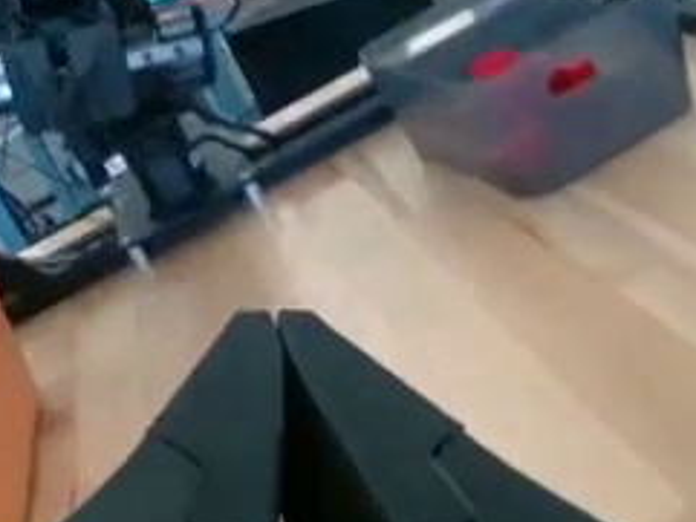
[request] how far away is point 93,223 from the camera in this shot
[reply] Roughly 0.861 meters from the viewpoint.
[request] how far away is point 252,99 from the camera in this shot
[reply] Roughly 2.794 meters from the viewpoint.
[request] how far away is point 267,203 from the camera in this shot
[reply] Roughly 0.727 meters from the viewpoint.
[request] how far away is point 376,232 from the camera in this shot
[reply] Roughly 0.606 meters from the viewpoint.
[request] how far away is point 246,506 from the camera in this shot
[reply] Roughly 0.063 meters from the viewpoint.
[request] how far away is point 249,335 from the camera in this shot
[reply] Roughly 0.095 meters from the viewpoint.
